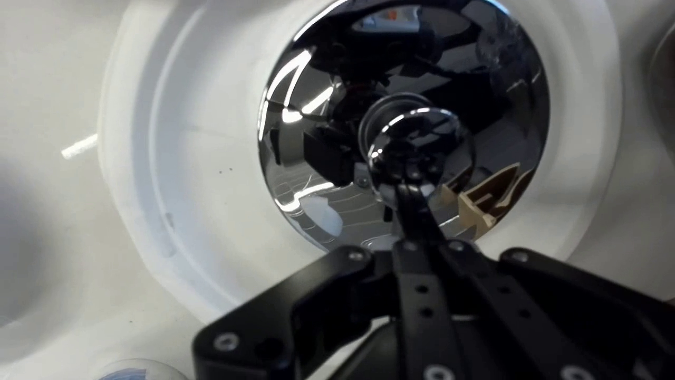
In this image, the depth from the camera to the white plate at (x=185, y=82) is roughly 15.5 cm.
